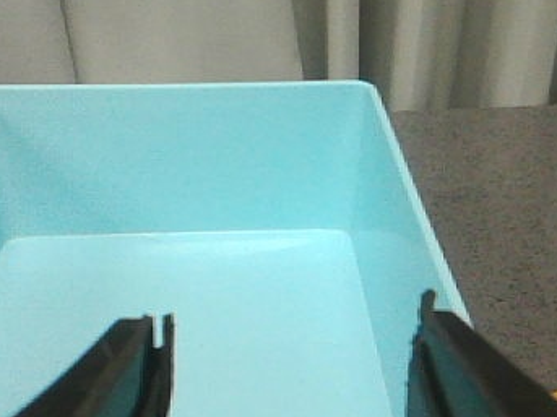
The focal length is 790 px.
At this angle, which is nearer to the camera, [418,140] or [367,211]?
[367,211]

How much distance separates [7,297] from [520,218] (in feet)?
1.070

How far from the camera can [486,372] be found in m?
0.094

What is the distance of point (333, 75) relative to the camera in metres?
0.668

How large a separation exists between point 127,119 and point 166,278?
0.095 metres

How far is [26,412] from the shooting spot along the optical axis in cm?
8.7

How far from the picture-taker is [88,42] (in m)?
0.629

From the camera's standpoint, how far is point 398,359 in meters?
0.366

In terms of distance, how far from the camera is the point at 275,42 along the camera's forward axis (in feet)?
2.096

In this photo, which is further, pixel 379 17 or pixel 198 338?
pixel 379 17

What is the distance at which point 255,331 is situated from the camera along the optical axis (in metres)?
0.425

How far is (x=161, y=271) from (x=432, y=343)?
0.375m

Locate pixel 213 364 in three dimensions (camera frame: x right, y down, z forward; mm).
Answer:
(-33, 78, 404)

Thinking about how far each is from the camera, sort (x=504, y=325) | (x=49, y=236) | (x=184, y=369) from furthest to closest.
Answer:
(x=49, y=236) → (x=504, y=325) → (x=184, y=369)

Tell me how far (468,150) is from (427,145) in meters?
0.031

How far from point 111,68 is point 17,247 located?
7.96 inches

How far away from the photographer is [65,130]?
1.524 feet

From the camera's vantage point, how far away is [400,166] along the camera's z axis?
378 mm

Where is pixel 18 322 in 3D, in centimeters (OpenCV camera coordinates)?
(-14.0, 6.1, 43.4)

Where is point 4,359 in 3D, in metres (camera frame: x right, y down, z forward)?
(-0.139, 0.076, 0.409)

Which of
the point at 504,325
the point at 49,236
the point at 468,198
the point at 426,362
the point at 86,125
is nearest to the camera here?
the point at 426,362

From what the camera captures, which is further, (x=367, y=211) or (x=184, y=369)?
(x=367, y=211)

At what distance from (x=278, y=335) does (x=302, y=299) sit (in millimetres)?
34
